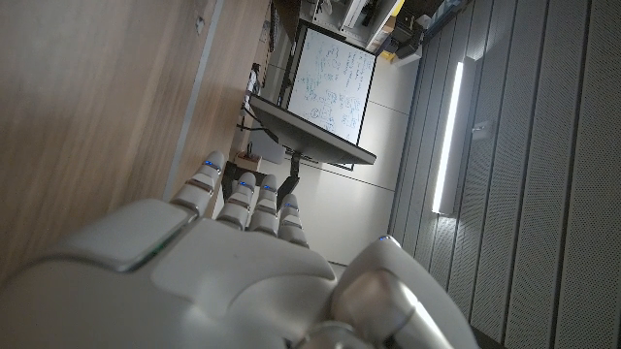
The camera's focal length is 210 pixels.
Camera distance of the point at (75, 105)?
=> 10 centimeters
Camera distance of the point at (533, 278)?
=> 108 centimeters
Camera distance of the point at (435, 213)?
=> 176 centimeters
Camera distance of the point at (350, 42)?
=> 225 centimeters
